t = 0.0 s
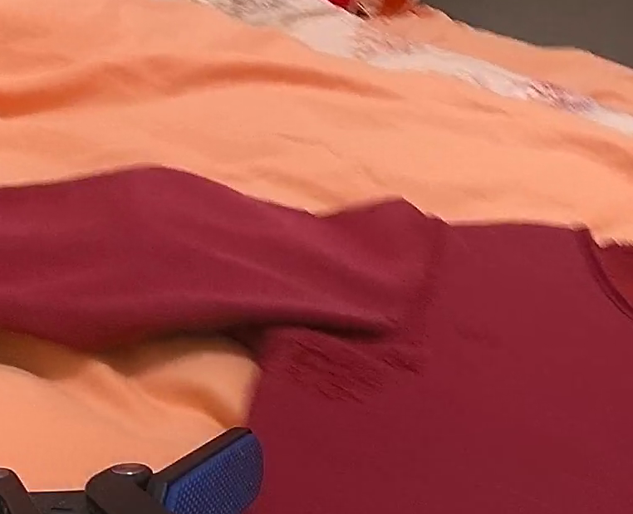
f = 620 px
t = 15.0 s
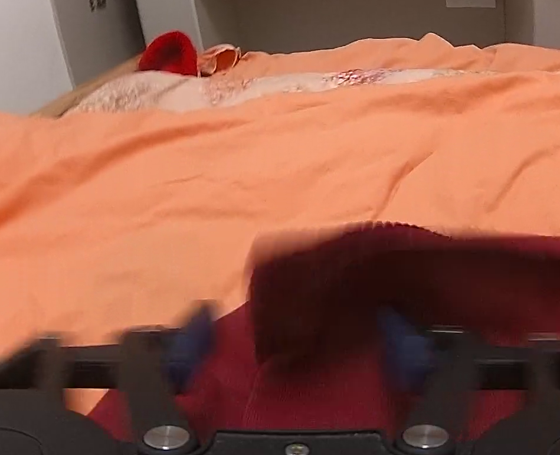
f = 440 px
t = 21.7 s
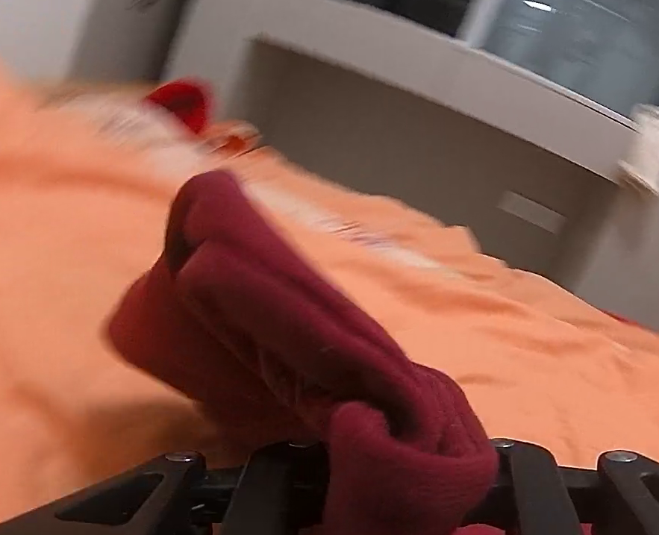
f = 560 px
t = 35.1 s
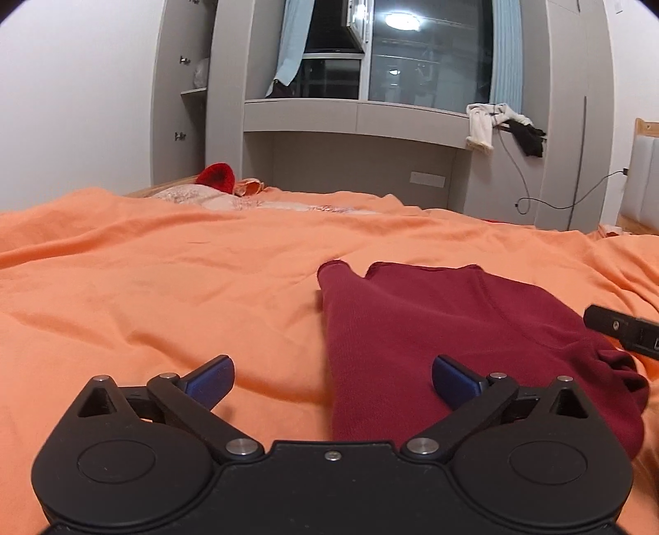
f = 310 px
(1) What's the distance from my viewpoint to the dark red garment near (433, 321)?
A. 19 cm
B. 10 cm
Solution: A
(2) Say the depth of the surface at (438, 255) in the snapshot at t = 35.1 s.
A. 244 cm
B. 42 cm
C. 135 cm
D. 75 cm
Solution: B
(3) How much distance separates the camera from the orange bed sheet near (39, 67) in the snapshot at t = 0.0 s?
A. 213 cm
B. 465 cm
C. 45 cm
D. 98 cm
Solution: C
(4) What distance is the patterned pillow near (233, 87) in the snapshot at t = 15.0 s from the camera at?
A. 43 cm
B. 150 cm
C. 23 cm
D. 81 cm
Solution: D
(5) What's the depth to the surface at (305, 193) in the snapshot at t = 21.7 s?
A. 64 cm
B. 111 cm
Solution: B
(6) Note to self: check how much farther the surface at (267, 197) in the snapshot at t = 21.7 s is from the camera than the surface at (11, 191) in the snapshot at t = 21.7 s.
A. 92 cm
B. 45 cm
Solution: B
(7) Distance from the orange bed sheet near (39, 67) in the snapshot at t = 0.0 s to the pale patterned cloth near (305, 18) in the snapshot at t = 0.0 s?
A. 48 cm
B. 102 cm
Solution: A
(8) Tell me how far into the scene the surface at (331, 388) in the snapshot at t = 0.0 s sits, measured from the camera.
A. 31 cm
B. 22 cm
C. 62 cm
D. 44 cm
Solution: B
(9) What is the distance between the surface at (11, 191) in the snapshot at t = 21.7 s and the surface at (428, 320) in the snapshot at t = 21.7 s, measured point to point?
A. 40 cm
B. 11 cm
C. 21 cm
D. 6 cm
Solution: A
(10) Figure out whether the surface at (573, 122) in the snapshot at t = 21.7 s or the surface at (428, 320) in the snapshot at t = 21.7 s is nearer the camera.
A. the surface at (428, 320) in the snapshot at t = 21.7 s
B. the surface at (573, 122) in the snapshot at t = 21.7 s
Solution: A
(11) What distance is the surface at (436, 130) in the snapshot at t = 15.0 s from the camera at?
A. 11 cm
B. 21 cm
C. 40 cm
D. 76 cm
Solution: C
